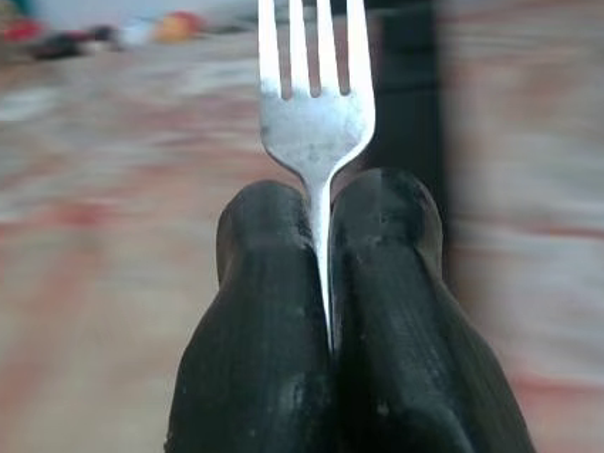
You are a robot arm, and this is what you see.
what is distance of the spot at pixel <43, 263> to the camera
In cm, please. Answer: 32.1 cm
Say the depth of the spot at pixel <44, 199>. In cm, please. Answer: 39.1 cm
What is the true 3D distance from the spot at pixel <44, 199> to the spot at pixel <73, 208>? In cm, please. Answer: 3.1 cm
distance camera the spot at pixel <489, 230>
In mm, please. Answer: 284 mm
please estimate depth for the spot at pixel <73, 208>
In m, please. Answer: 0.376 m
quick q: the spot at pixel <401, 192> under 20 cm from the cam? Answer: yes
